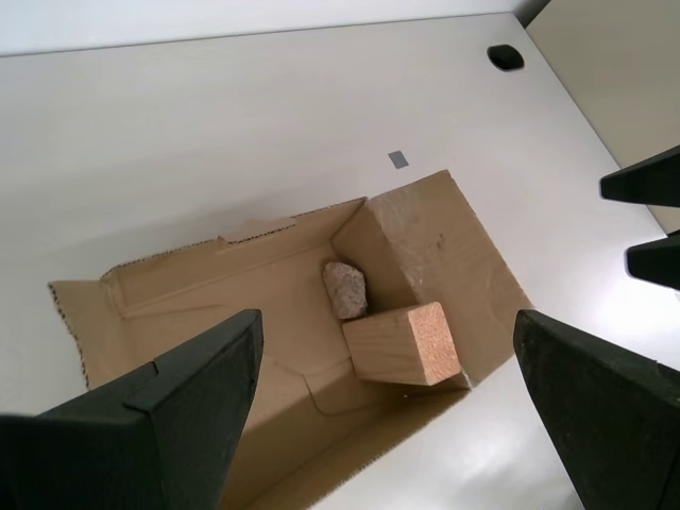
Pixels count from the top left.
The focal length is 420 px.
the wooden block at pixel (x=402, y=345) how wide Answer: 6.2 centimeters
